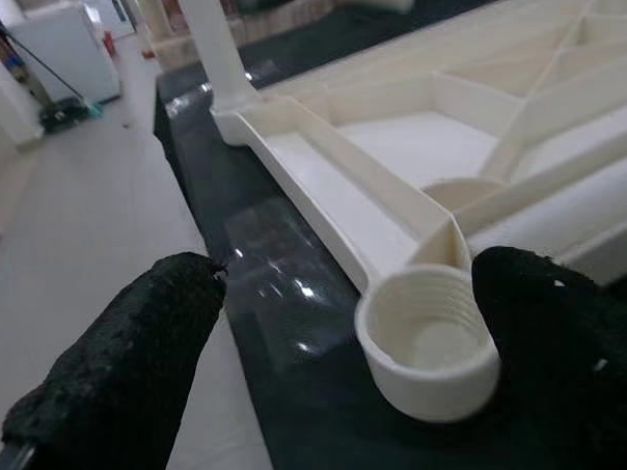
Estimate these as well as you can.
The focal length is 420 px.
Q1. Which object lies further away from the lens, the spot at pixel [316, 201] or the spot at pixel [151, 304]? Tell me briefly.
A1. Probably the spot at pixel [316, 201].

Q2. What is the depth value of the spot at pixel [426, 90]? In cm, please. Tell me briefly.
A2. Maybe 41.2 centimeters.

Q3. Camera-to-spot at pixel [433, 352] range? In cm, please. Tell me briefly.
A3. Its depth is about 18.7 centimeters.

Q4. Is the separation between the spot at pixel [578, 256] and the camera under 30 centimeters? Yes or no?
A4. Yes.

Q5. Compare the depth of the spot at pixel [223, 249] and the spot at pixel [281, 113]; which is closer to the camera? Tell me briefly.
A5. The spot at pixel [223, 249] is the nearer one.

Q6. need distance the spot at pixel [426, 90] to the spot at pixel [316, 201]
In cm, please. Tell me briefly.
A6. My estimate is 20.1 centimeters.

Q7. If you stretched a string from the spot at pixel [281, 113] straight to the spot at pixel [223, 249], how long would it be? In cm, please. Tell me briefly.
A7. Around 16.9 centimeters, point to point.

